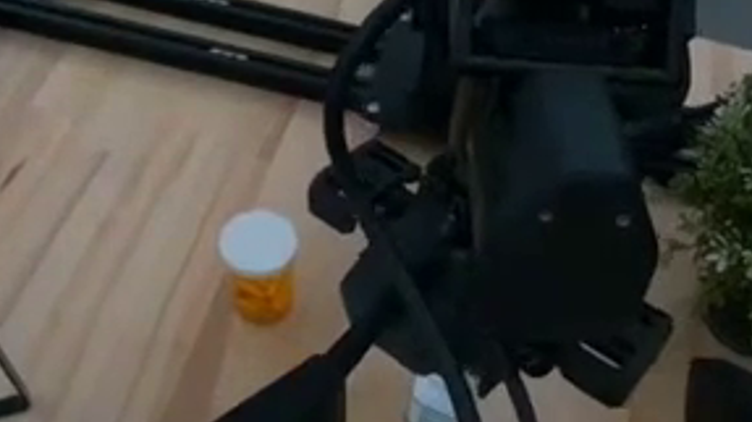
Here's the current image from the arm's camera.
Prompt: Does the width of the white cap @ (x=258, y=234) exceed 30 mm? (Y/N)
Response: Y

